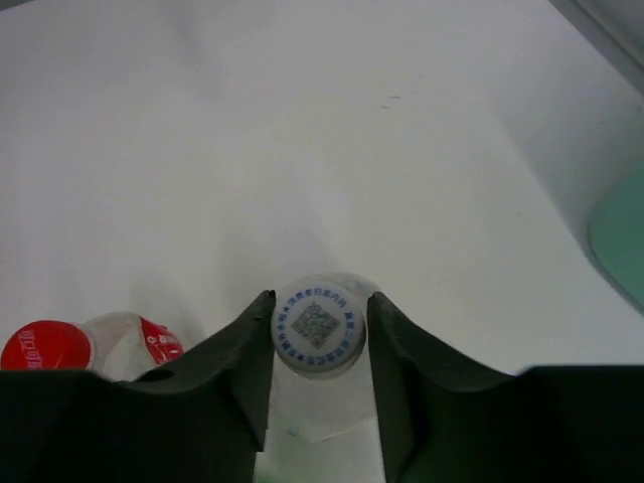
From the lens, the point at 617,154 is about 36 centimetres away.
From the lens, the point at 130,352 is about 21 centimetres away.
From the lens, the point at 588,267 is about 32 centimetres away.
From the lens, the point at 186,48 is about 45 centimetres away.
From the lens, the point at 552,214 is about 34 centimetres away.
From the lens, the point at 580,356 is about 29 centimetres away.
